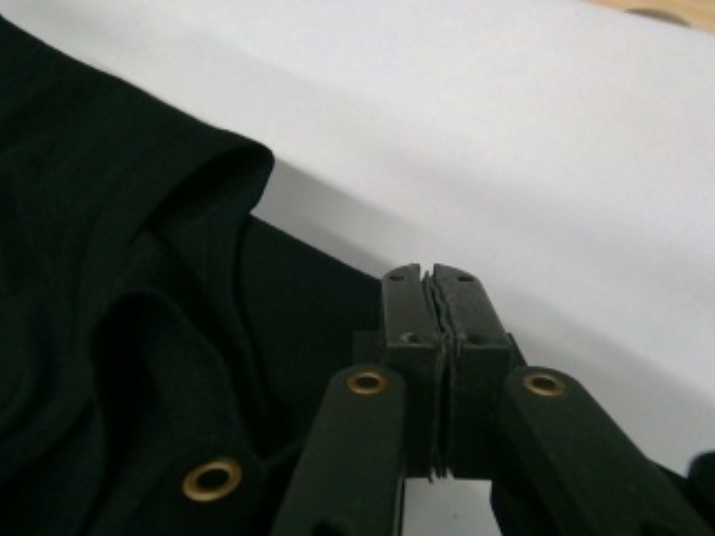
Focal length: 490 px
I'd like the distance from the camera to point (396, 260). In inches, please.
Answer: 7.9
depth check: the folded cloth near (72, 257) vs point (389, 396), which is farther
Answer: folded cloth near (72, 257)
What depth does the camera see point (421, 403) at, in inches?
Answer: 3.1
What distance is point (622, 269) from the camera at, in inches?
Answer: 7.0
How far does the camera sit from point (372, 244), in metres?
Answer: 0.207
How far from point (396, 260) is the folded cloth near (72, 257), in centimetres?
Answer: 13.4
